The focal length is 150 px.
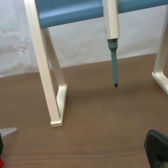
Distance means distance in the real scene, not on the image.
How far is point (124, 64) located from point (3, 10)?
48.3 cm

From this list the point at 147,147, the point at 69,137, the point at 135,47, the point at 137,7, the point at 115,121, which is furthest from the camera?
the point at 135,47

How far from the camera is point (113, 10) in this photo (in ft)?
0.871

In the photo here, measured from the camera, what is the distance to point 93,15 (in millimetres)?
285

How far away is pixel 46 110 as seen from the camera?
0.405m

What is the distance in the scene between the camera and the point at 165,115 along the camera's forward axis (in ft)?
1.095

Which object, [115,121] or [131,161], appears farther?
[115,121]

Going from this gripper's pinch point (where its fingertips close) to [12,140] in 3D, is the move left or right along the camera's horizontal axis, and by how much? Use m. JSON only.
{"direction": "left", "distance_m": 0.153}

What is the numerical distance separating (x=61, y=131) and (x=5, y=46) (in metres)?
0.451

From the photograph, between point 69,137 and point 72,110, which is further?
point 72,110

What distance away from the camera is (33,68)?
2.086 feet

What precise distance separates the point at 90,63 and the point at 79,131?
0.356 metres

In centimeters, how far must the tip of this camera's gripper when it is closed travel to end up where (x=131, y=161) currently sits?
20.4

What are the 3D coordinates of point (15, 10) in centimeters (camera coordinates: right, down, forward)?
(-24.9, -26.8, 53.5)

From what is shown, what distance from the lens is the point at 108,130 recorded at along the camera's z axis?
0.319 meters

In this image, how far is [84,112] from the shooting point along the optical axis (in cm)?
37.9

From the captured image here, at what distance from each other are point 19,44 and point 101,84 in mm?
368

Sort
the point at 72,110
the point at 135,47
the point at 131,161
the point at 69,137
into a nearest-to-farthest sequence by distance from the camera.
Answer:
the point at 131,161 < the point at 69,137 < the point at 72,110 < the point at 135,47

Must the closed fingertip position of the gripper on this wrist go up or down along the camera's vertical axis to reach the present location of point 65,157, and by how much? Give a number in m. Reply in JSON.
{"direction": "down", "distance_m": 0.101}

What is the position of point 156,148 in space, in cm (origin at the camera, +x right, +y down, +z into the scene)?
(4.1, 3.7, 9.0)

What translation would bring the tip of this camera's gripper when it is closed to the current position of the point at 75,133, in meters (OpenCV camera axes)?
(-0.012, 0.070, 0.228)

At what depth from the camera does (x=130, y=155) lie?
0.266 meters

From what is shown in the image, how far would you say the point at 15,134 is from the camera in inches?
13.61

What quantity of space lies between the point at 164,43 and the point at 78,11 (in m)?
0.231

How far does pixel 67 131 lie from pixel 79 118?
1.74 inches

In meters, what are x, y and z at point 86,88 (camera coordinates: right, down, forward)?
(0.007, 0.014, 0.472)

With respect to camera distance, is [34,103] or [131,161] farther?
[34,103]
